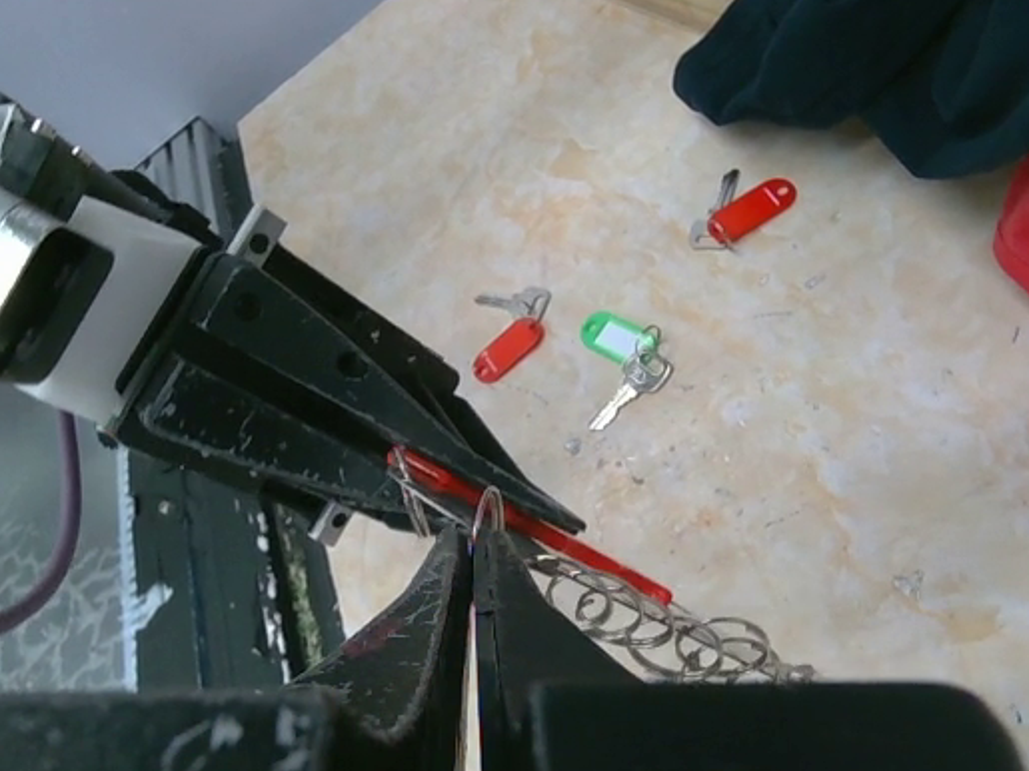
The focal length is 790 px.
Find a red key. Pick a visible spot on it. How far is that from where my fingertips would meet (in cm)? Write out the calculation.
Where the fingertips would meet: pixel (479, 546), depth ≈ 14.9 cm
Red key: pixel (506, 352), depth ≈ 45.9 cm
Forward = object depth - fingertip depth = 45.9 - 14.9 = 31.0 cm
Right of the fingertips ≈ 0.8 cm
Down from the fingertips ≈ -7.1 cm
Total distance = √(forward² + right² + down²) = √(31.0² + 0.8² + (-7.1)²) = 31.8 cm
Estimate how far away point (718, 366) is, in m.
0.39
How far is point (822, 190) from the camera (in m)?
0.40
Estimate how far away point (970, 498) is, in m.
0.31
